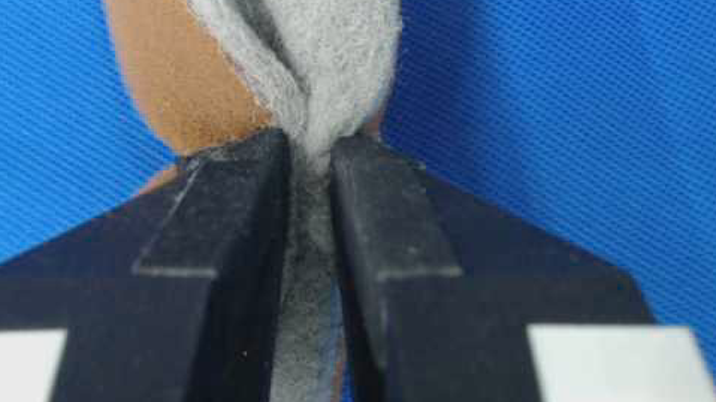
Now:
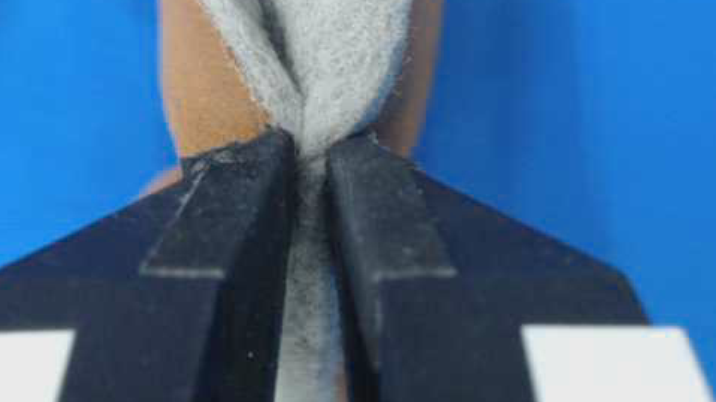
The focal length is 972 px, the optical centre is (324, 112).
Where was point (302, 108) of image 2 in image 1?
moved
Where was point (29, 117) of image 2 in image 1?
out of view
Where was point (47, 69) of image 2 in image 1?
out of view
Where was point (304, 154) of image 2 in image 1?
moved
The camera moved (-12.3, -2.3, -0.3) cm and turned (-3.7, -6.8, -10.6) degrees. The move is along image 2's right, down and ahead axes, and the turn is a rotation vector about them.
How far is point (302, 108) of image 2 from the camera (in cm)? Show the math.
Same point in image 1: it moved, so can't triangulate
Depth by eye ≈ 15.8 cm
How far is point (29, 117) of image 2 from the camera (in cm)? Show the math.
Same point in image 1: out of view, so can't triangulate
Depth by eye ≈ 19.8 cm
